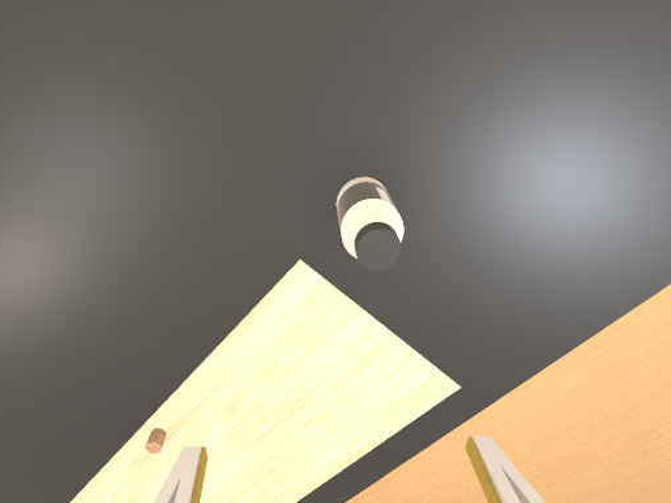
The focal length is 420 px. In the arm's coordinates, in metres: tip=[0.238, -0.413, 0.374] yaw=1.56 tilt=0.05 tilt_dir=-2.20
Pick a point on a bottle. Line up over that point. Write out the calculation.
Bottle: pixel (370, 224)
Going straight down, the gripper lands at: (316, 164)
Offset right in the image ≈ 0.034 m
Offset up in the image ≈ -0.019 m
Image right, in the arm's axes = (cos(yaw), sin(yaw)) = (cos(1.56), sin(1.56)) = (0.011, 1.000)
Image up, in the arm's axes = (-sin(yaw), cos(yaw)) = (-1.000, 0.011)
Move = offset right × image right + offset up × image up = 0.034 × (0.011, 1.000) + (-0.019) × (-1.000, 0.011) = (0.019, 0.034) m
New position = tip + move = (0.238, -0.413) + (0.019, 0.034) = (0.257, -0.379) m
Length of the move = √(0.019² + 0.034²) = 0.039 m
Lined up to begin with (within 0.02 m)? 0.039 ≥ 0.02, so no
